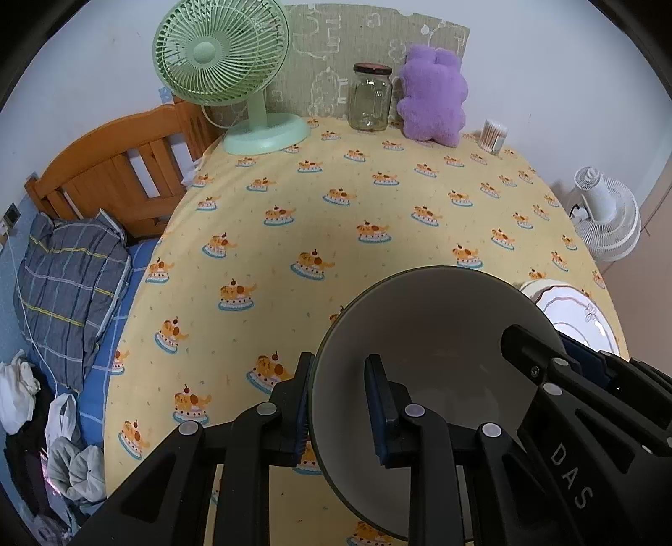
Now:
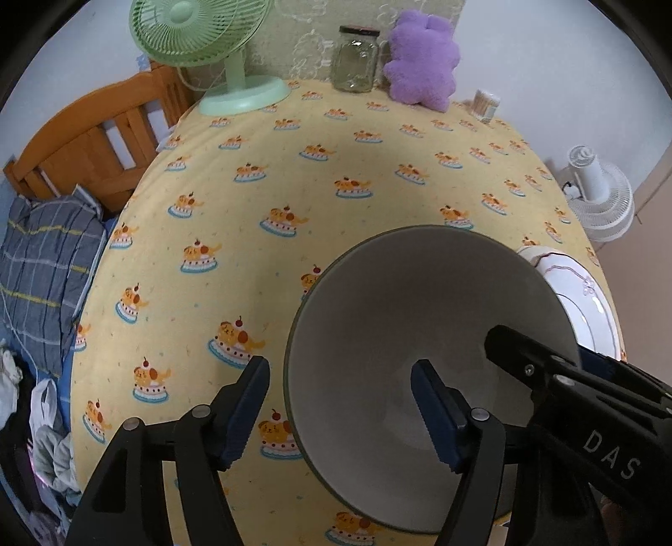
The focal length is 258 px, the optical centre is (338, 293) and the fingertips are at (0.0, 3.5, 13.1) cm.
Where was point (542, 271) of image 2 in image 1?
[542, 306]
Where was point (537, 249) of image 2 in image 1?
[541, 283]
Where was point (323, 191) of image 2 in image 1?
[346, 236]
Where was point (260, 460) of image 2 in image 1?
[292, 474]
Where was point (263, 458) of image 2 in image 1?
[294, 473]
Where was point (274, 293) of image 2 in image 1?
[306, 331]
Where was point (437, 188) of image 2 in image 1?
[449, 229]
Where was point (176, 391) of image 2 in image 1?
[216, 415]
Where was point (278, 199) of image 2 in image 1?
[306, 243]
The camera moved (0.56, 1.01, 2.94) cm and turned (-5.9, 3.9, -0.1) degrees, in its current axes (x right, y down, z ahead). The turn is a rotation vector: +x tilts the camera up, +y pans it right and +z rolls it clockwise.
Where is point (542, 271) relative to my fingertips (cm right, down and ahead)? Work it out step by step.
In image 1: (542, 306)
Lens distortion: too large to triangulate
Depth by eye: about 17.2 cm
Right of the camera: about 17.6 cm
Down from the camera: about -1.8 cm
Offset = (right, down, depth) - fingertips = (17.6, -1.8, 17.2) - (0.0, 3.5, 13.1) = (17.6, -5.3, 4.1) cm
Between the fingers? no
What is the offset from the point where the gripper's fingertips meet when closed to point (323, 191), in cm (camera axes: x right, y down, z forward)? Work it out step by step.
In image 1: (346, 236)
Lens distortion: too large to triangulate
Depth by eye: about 24.7 cm
Right of the camera: about -1.6 cm
Down from the camera: about -10.3 cm
Offset = (right, down, depth) - fingertips = (-1.6, -10.3, 24.7) - (0.0, 3.5, 13.1) = (-1.6, -13.8, 11.6) cm
Between the fingers? no
